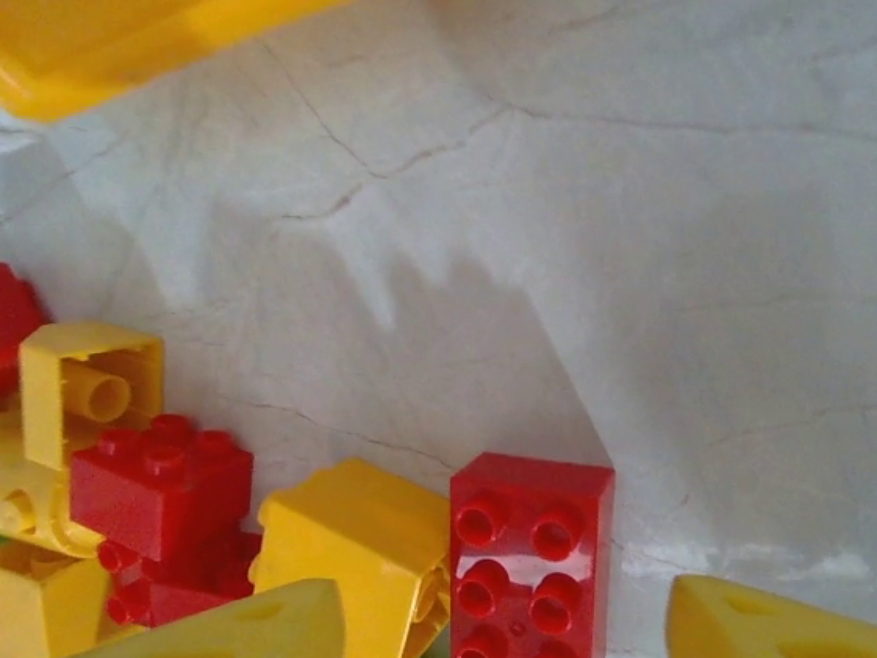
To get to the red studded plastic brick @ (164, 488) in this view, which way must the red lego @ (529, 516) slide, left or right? left
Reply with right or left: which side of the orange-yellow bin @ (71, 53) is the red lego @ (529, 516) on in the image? right
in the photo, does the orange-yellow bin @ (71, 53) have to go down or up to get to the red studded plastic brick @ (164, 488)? down
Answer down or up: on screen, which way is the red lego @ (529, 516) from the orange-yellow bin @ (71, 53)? down
